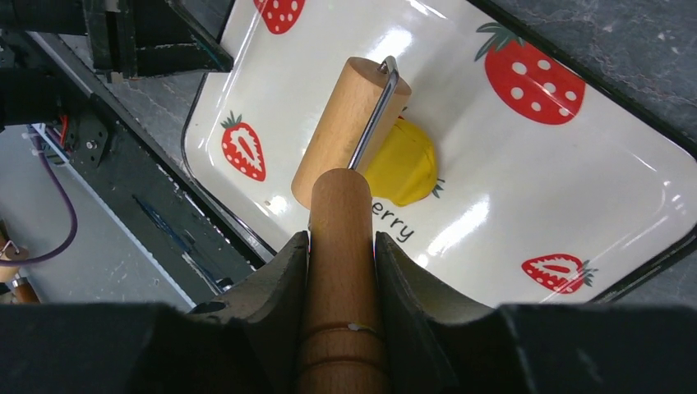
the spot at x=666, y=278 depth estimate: 0.23 meters
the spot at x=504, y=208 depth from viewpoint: 0.26 meters
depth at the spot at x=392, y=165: 0.27 meters
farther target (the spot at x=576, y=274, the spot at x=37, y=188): The spot at x=37, y=188
